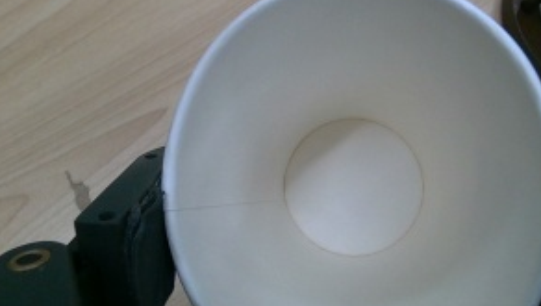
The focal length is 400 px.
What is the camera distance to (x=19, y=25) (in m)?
0.206

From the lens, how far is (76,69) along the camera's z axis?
20.1cm

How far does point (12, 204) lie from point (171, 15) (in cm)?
11.6

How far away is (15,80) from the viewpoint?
19.8 cm

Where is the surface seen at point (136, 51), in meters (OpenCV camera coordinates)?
(-0.066, -0.050, 0.205)

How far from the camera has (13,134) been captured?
0.627 ft

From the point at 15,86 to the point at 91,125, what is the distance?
0.041 meters

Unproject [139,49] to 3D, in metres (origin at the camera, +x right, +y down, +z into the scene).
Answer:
(-0.064, -0.051, 0.205)

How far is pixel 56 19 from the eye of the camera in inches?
8.17

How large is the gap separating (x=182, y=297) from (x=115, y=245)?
0.386 feet

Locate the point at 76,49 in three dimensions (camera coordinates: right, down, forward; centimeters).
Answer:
(-9.5, -5.1, 20.4)

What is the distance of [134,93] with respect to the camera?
0.199 m

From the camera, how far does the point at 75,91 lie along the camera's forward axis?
0.649ft

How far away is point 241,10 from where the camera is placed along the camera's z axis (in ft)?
0.699

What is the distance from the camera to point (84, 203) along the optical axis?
18.4cm

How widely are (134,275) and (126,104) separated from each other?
0.465ft

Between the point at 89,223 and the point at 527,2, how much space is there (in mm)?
231
